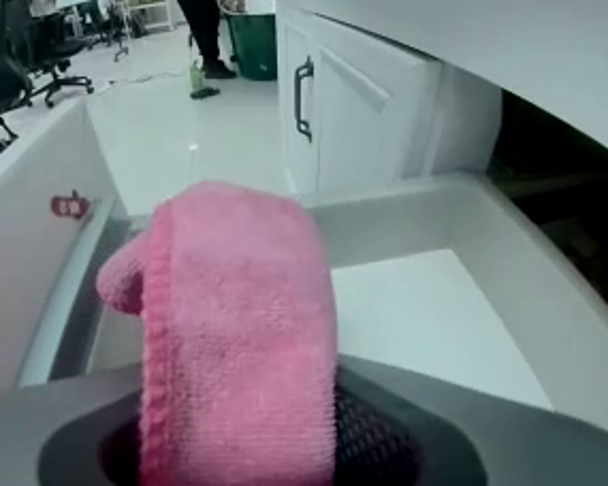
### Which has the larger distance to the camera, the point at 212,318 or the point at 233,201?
The point at 233,201

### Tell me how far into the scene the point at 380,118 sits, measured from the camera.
9.2 in

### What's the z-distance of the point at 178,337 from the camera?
2.6 in

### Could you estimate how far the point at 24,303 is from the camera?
3.7 in

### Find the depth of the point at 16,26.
71.8 in

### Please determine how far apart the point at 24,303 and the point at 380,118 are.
9.7 in

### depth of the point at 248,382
3.0 in

